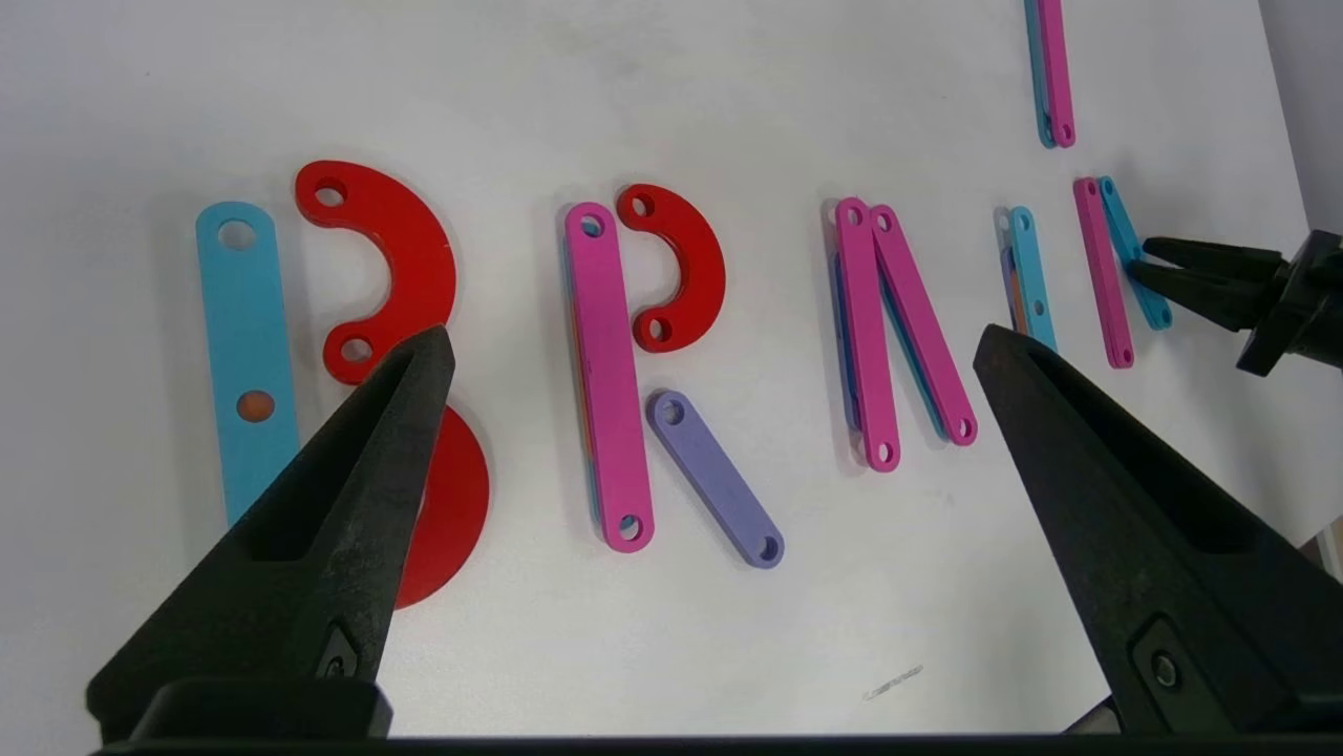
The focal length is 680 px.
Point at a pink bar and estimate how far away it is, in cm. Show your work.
Pixel: (594, 253)
Edge pixels: (587, 202), (630, 551)
Size in pixels = sqrt((630 - 587)^2 + (551 - 202)^2) = 352 px
Actual size ≈ 13.1 cm
Depth = focal length * actual size / size in pixels = 680 * 13.1 / 352 = 25.3 cm
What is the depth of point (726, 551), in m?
0.280
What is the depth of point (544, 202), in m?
0.259
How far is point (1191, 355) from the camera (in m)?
0.491
